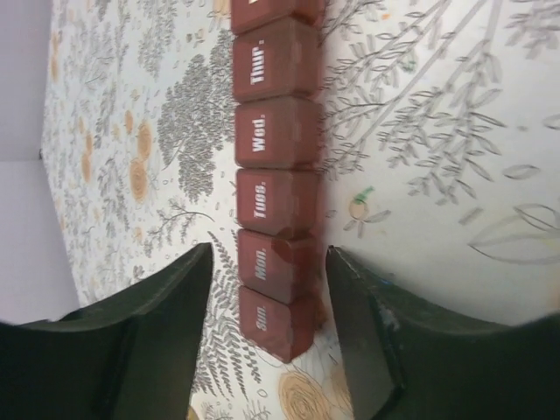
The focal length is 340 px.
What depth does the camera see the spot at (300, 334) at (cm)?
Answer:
about 15.0 cm
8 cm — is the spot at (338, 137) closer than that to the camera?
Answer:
no
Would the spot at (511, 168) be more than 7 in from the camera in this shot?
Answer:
no
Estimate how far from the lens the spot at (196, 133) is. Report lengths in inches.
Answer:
about 9.0 in
